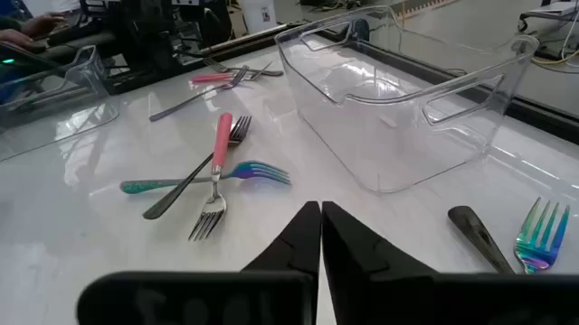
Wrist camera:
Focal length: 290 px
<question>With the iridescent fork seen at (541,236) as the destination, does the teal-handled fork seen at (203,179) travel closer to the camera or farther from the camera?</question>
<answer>closer</answer>
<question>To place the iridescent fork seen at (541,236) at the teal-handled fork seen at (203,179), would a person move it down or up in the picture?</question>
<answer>up</answer>
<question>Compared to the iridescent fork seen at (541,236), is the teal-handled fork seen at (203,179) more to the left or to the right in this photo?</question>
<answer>left</answer>
